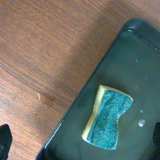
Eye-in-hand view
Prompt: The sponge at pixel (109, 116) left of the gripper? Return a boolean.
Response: False

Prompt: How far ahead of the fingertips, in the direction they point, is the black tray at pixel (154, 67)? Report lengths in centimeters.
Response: 16.7 centimeters.

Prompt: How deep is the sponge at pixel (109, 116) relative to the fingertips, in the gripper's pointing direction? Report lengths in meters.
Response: 0.102 meters.

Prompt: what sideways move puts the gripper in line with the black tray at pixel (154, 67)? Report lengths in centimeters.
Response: 12.5 centimeters right.

